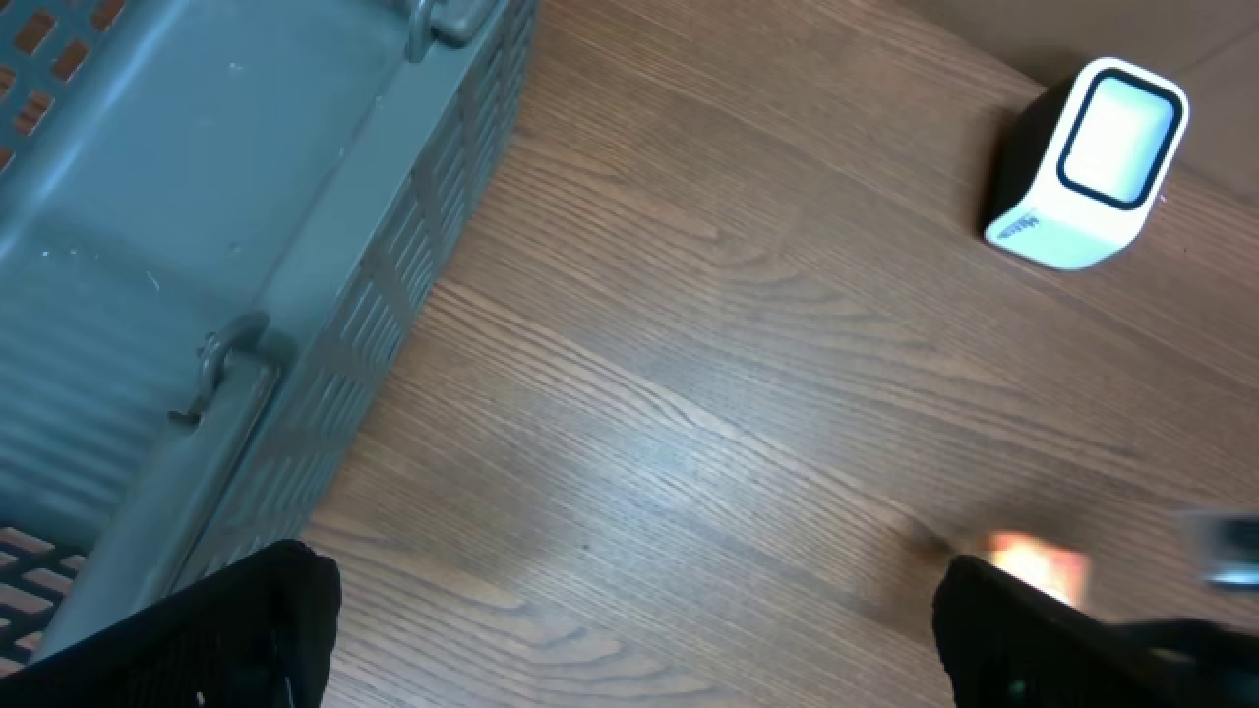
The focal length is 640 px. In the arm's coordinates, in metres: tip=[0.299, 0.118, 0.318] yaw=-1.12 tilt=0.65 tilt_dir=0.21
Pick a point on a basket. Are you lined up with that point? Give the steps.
Basket: pixel (250, 140)
Going straight down, the gripper lands at: (538, 495)
Gap right in the image ≈ -0.191 m
Gap up in the image ≈ 0.220 m
Image right, in the arm's axes = (cos(yaw), sin(yaw)) = (cos(-1.12), sin(-1.12)) = (0.436, -0.900)
Image up, in the arm's axes = (-sin(yaw), cos(yaw)) = (0.900, 0.436)
Move = gap right × image right + gap up × image up = -0.191 × (0.436, -0.900) + 0.220 × (0.900, 0.436) = (0.115, 0.268) m
Target = tip + move = (0.299, 0.118) + (0.115, 0.268) = (0.414, 0.386) m
Length of the move = √(0.115² + 0.268²) = 0.292 m
Lined up (within 0.02 m)? 0.292 ≥ 0.02, so no
